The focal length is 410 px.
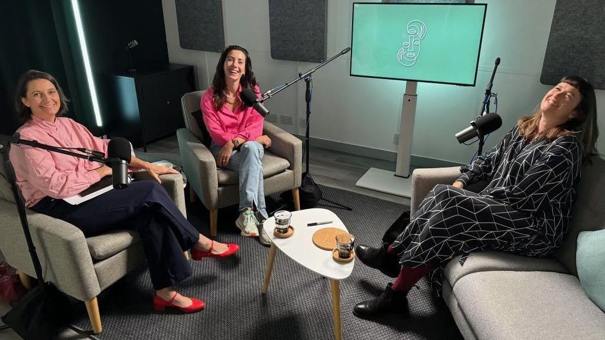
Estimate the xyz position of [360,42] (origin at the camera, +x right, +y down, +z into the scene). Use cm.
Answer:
(42, -93, 298)

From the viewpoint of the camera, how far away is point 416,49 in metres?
2.80

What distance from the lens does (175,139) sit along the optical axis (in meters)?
4.13

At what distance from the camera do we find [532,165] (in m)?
1.79

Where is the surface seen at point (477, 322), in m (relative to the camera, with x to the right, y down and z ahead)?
(0.63, 0.55, 1.48)

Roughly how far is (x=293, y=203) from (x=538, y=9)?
2.08 metres

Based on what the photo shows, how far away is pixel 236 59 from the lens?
256 cm

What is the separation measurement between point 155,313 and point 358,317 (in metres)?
0.96

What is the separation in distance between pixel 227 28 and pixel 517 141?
290cm

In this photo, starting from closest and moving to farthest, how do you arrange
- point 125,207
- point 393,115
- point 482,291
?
1. point 482,291
2. point 125,207
3. point 393,115

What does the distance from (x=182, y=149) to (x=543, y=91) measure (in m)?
2.51

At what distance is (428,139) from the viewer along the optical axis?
337 cm

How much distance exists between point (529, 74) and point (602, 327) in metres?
1.98

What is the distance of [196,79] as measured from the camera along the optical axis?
14.2 ft

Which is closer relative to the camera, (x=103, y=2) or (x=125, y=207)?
(x=125, y=207)

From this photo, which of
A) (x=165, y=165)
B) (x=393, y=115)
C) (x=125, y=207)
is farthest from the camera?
(x=393, y=115)

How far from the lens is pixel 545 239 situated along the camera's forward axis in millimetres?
1725

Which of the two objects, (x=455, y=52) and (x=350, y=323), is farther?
(x=455, y=52)

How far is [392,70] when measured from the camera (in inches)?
116

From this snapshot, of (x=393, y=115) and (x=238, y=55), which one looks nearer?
(x=238, y=55)

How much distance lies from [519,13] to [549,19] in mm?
192

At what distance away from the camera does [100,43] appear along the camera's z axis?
12.3ft

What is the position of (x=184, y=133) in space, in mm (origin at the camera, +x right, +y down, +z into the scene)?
(-787, -245, 2715)
